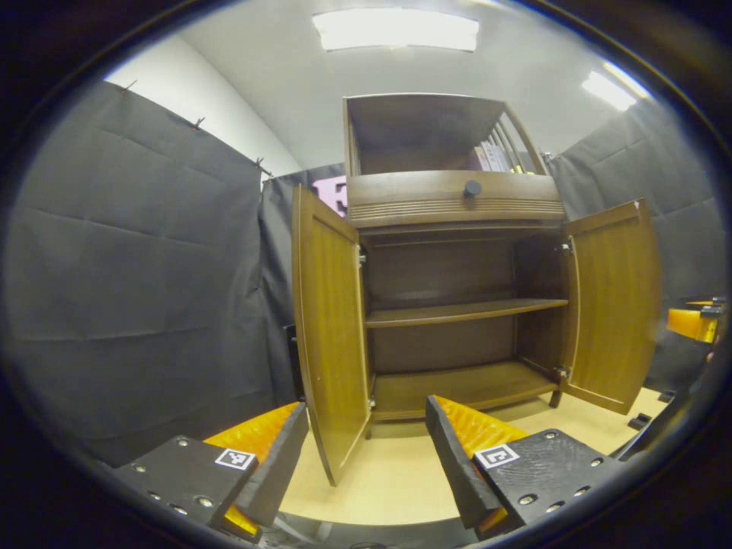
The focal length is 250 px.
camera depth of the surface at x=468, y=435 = 8.5 centimeters
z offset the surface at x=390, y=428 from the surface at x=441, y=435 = 37.2 centimeters
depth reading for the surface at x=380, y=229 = 45.3 centimeters
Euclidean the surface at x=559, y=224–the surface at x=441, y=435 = 59.4 centimeters
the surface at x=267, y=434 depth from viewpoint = 9.0 centimeters
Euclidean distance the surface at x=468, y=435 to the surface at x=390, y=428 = 49.8 centimeters
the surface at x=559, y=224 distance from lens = 44.0 centimeters
